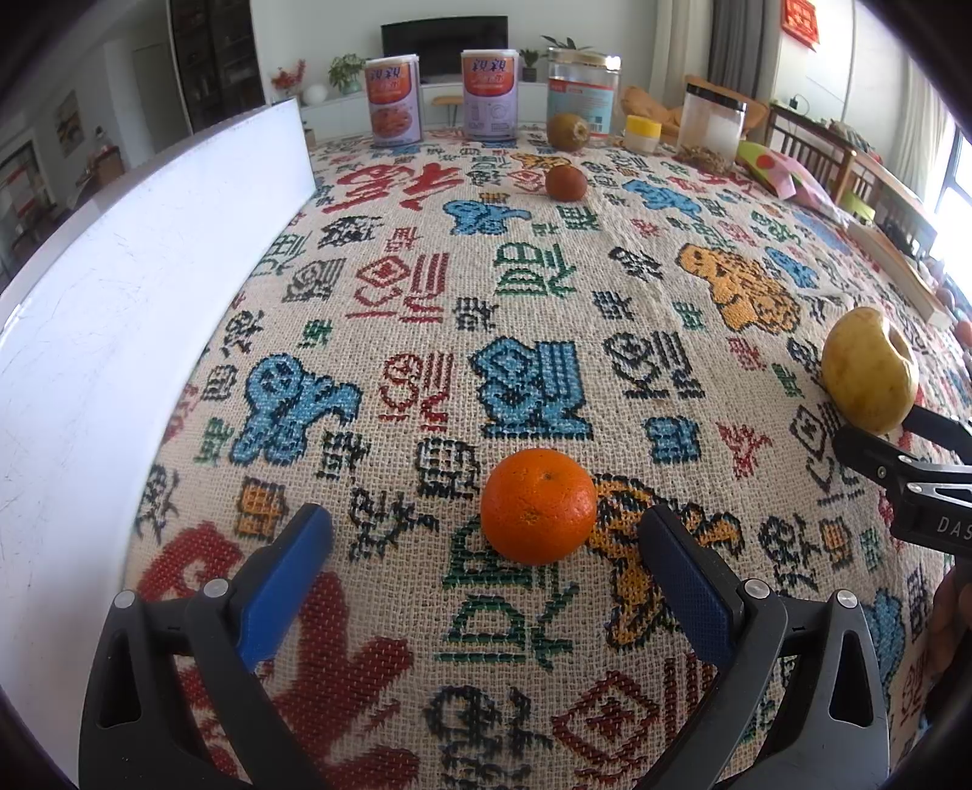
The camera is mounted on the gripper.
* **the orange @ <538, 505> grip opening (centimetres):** 3.1
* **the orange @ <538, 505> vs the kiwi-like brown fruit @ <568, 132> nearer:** orange
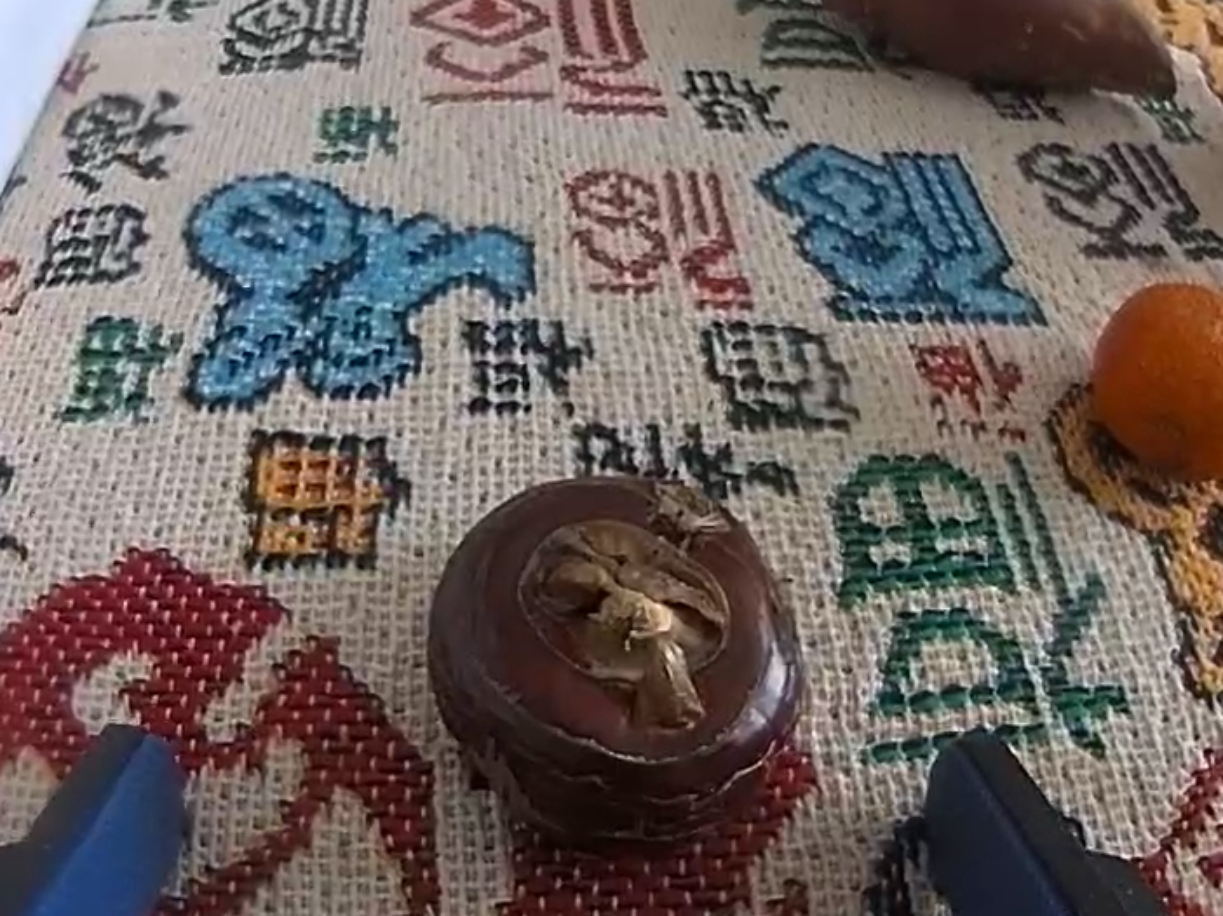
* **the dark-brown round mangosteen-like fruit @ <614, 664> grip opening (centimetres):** 3.7
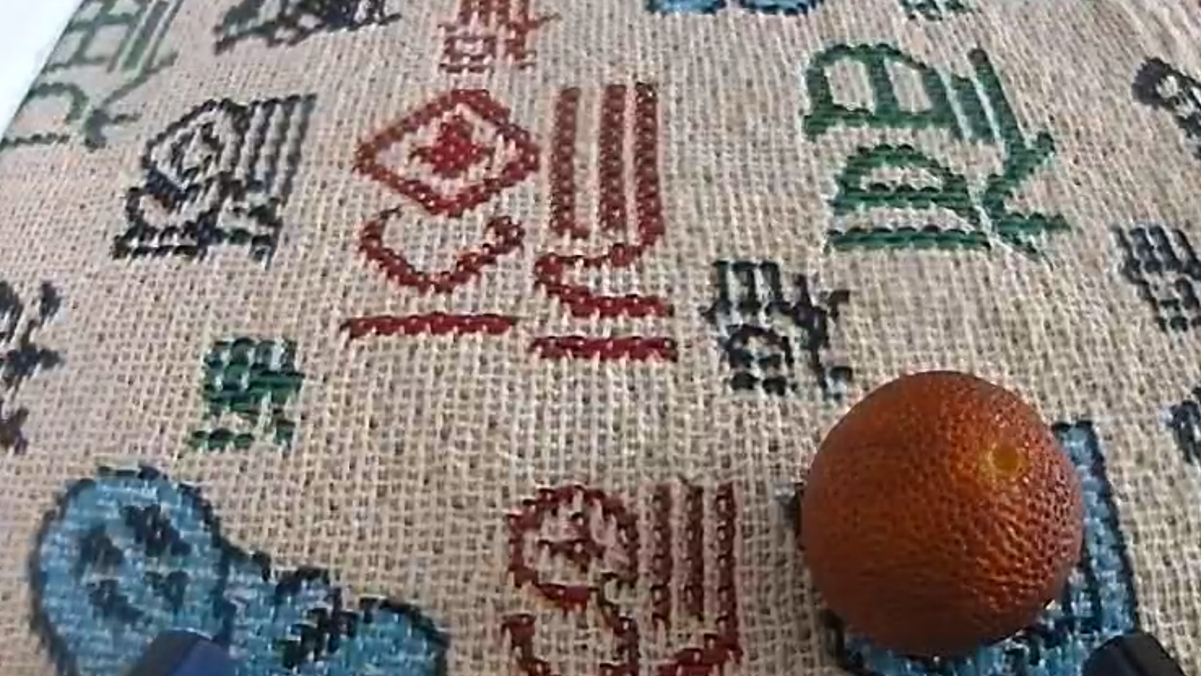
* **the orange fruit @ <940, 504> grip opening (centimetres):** 3.1
